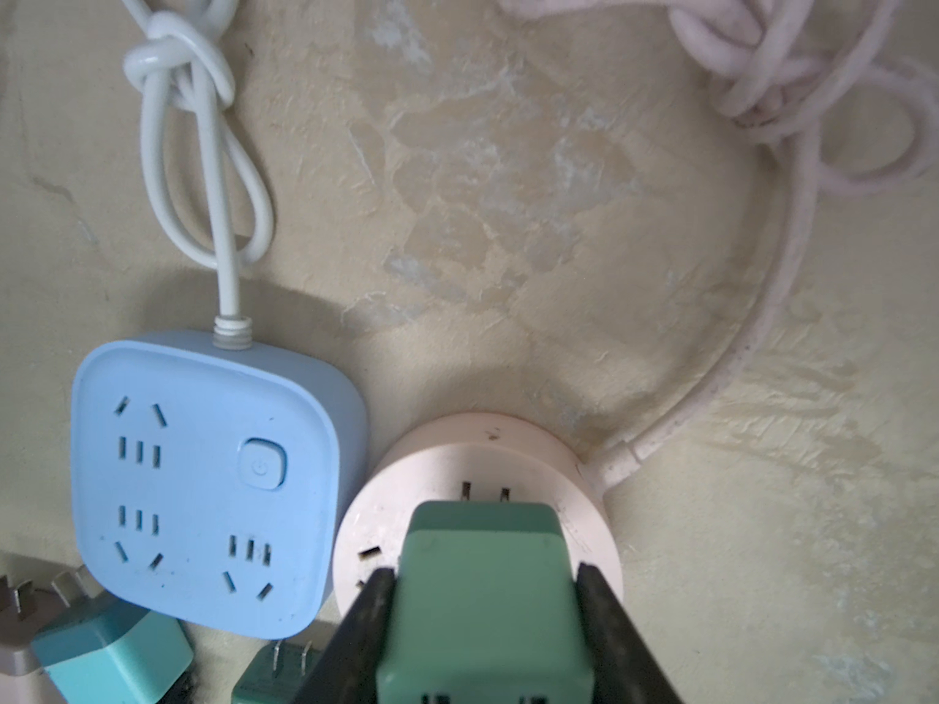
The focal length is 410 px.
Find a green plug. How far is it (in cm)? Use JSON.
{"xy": [487, 662], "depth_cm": 7.3}
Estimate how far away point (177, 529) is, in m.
0.146
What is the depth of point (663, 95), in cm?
13.3
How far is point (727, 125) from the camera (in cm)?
13.3
